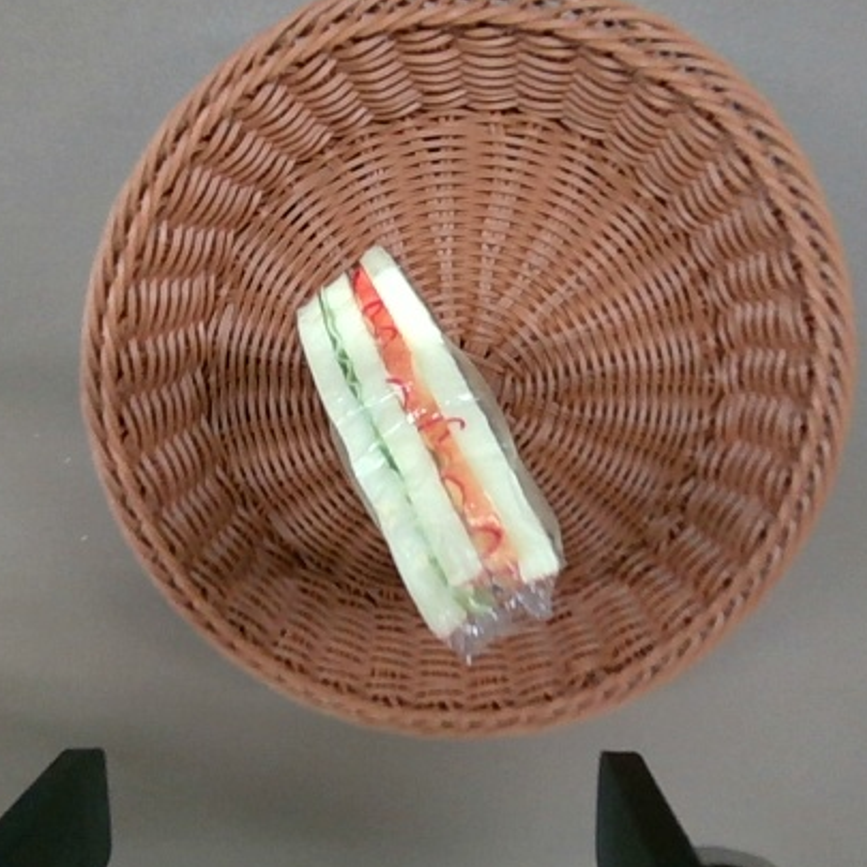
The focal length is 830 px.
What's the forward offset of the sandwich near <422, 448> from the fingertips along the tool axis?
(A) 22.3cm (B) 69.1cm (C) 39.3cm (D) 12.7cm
(D) 12.7cm
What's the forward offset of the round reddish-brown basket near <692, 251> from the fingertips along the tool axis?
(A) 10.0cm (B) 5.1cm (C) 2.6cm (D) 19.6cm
(D) 19.6cm
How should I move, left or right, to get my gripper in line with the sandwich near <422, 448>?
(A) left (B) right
(B) right
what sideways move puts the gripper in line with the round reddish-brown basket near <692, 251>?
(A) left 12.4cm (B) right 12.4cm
(B) right 12.4cm
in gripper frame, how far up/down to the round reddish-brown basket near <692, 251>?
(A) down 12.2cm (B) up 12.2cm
(B) up 12.2cm
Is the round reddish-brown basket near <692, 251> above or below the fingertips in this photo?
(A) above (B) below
(A) above
